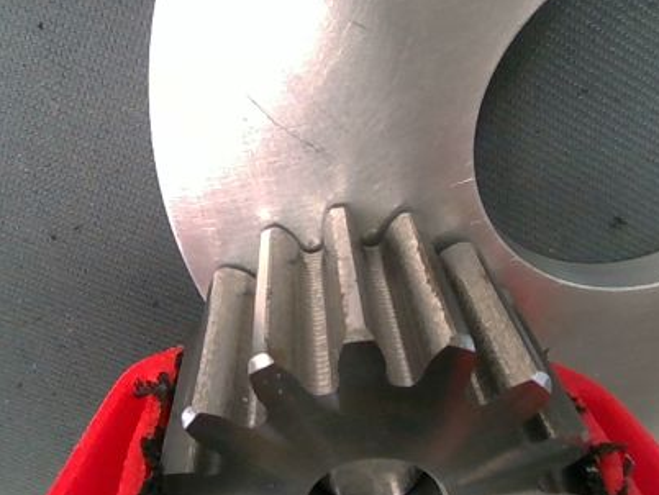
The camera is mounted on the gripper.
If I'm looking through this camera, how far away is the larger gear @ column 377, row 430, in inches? 2.7
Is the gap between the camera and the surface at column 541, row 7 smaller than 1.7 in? No
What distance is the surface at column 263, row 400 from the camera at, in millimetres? 67
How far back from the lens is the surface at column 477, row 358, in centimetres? 7.2
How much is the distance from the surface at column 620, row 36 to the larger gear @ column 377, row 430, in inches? 2.5
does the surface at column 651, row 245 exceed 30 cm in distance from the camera No
